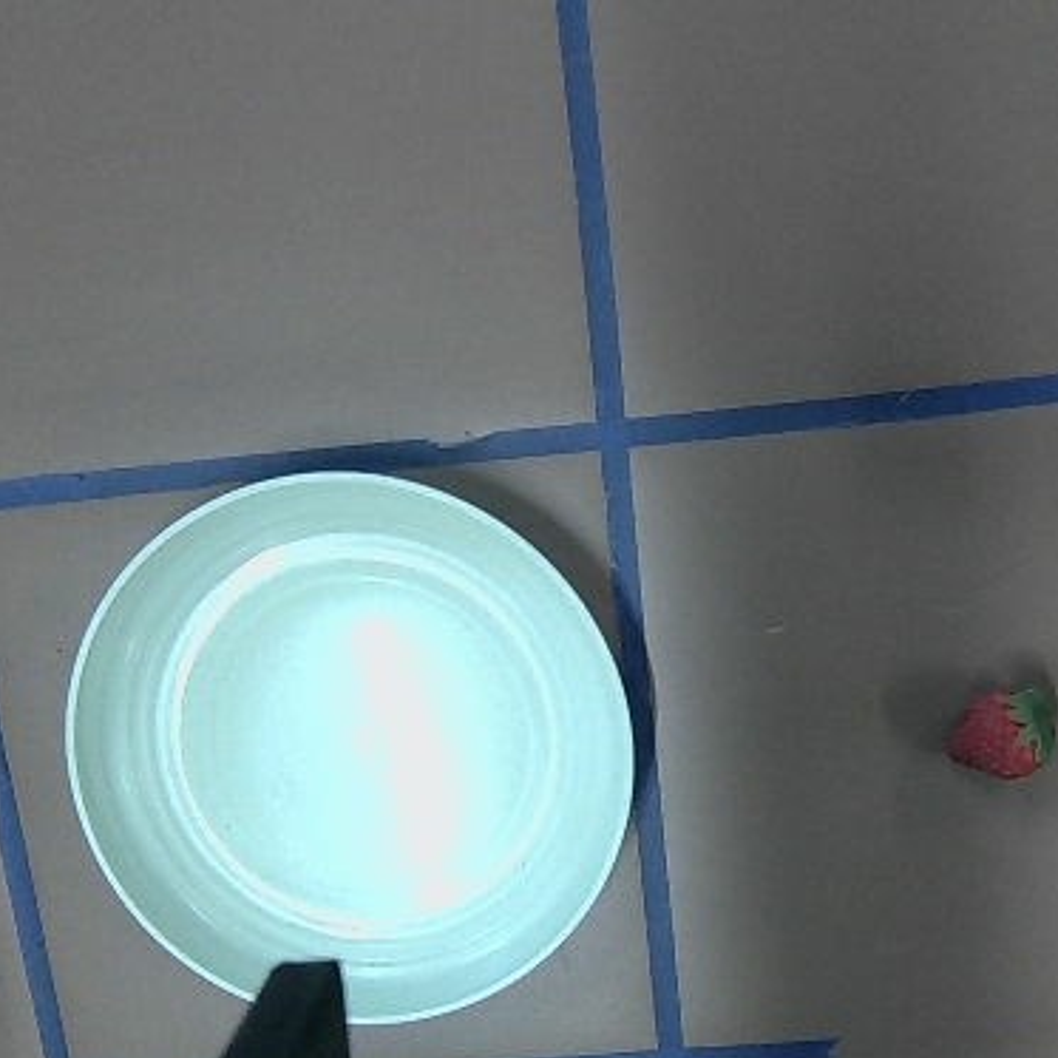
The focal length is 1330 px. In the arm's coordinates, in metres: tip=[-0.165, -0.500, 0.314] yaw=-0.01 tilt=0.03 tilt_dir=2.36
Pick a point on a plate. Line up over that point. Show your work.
Plate: pixel (350, 721)
Going straight down, the gripper lands at: (717, 621)
Gap right in the picture: about -0.130 m
Gap up in the picture: about -0.034 m
Picture right, in the arm's axes = (cos(yaw), sin(yaw)) = (cos(-0.01), sin(-0.01)) = (1.000, -0.010)
Picture up, in the arm's axes = (-sin(yaw), cos(yaw)) = (0.010, 1.000)
Move = gap right * picture right + gap up * picture up = -0.130 * (1.000, -0.010) + (-0.034) * (0.010, 1.000) = (-0.130, -0.033) m
Goal = tip + move = (-0.165, -0.500) + (-0.130, -0.033) = (-0.295, -0.533) m
Distance to move = sqrt((-0.130)^2 + (-0.033)^2) = 0.134 m
Lined up to begin with (within 0.02 m)? 0.134 >= 0.02, so no
